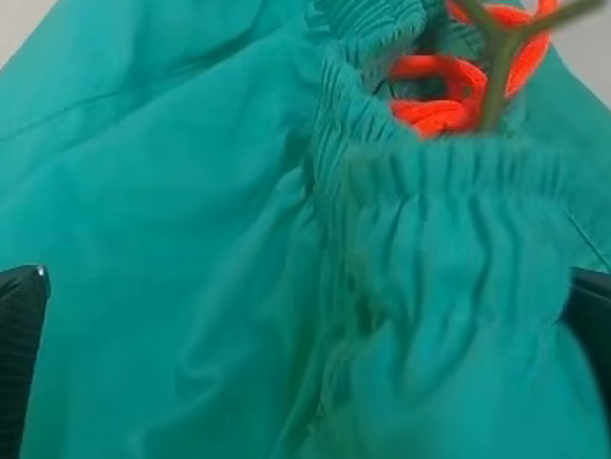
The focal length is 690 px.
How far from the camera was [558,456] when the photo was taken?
0.077 m

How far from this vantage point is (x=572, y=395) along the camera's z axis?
81mm

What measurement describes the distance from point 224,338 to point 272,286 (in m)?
0.014

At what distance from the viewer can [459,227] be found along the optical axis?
0.084 metres

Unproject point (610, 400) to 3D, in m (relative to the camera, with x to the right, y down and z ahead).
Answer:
(0.035, 0.020, 0.082)

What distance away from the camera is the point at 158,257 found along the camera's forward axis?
5.49 inches

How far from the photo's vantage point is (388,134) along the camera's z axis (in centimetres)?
11.2

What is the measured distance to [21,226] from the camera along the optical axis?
5.38 inches

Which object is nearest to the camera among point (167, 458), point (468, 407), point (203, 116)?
point (468, 407)

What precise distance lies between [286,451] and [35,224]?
68mm

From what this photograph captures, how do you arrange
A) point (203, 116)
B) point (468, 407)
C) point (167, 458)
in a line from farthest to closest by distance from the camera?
point (203, 116) → point (167, 458) → point (468, 407)

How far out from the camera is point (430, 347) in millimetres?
79

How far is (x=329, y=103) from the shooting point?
0.138 metres

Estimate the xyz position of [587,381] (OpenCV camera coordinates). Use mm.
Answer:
(33, 18, 83)

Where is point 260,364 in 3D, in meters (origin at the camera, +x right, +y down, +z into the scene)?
(-0.009, 0.026, 0.130)

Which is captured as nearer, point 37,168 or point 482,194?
point 482,194

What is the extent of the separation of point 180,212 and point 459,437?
8.5 cm

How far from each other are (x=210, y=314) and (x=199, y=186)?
0.029 metres

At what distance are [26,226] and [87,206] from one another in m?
0.013

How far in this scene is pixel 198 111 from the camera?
149mm

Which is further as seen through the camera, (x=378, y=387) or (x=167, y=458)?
(x=167, y=458)

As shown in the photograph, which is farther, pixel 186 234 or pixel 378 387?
pixel 186 234

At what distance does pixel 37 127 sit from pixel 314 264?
0.238 feet
